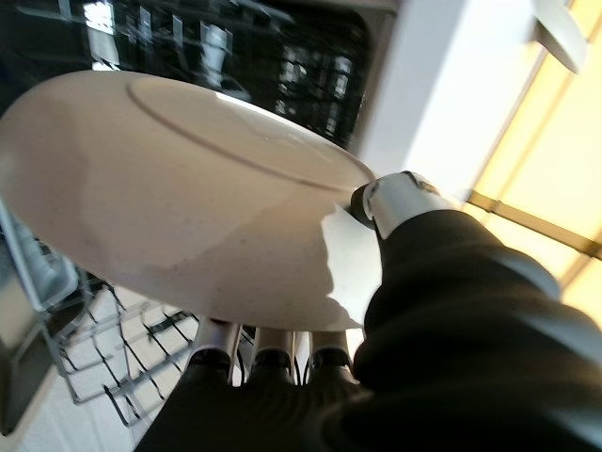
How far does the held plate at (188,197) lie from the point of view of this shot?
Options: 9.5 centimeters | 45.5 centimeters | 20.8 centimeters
9.5 centimeters
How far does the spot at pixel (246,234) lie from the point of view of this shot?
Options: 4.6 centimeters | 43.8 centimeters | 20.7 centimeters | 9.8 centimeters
9.8 centimeters
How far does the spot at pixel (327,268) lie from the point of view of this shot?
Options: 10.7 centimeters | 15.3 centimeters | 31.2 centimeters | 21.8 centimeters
10.7 centimeters
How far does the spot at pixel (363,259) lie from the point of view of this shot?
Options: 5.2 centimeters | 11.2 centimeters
11.2 centimeters
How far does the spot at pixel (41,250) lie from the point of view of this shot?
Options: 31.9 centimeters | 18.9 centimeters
31.9 centimeters
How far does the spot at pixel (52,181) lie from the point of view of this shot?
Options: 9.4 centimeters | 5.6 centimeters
9.4 centimeters
